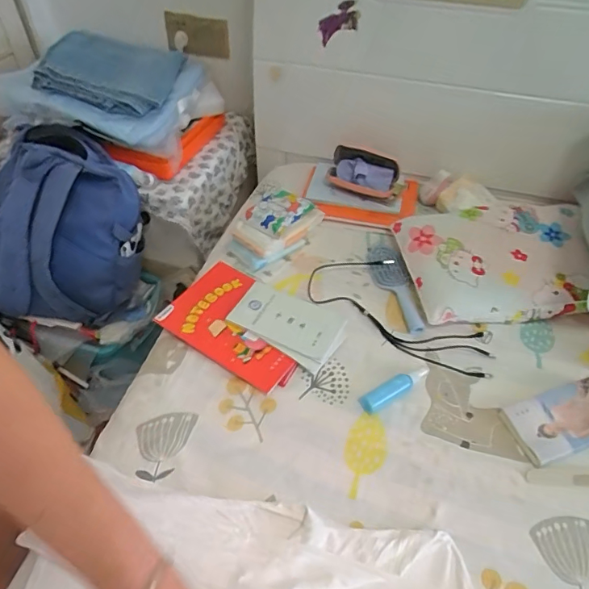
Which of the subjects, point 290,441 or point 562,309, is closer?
point 290,441

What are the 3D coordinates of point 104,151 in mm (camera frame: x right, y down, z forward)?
(-420, -316, 1055)

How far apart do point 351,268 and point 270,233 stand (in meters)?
0.176

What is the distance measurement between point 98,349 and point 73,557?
845 millimetres

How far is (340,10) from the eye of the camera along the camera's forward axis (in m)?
0.952

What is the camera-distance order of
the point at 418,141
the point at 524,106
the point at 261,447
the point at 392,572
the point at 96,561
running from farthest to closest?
the point at 418,141
the point at 524,106
the point at 261,447
the point at 392,572
the point at 96,561

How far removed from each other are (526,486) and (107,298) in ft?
2.836

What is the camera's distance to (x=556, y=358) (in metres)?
0.828

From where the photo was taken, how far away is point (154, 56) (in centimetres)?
112.5

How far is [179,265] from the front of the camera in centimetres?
123.8

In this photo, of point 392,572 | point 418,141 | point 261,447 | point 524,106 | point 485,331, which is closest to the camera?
point 392,572

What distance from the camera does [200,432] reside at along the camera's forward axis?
28.75 inches

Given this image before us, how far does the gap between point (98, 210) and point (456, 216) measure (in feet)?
2.460

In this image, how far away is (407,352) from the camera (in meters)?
0.842

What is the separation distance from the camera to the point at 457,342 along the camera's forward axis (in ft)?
2.774

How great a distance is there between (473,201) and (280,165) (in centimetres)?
48.4

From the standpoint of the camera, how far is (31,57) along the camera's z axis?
120.9 centimetres

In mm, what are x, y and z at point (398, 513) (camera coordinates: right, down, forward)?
(140, 296, 646)

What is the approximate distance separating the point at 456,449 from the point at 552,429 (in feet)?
0.498

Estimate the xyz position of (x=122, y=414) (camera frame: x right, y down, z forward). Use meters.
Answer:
(-0.270, 0.188, 0.748)

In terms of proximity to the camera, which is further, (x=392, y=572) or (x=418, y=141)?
(x=418, y=141)

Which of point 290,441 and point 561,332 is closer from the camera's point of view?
point 290,441

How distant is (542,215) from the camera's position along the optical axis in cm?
100.1
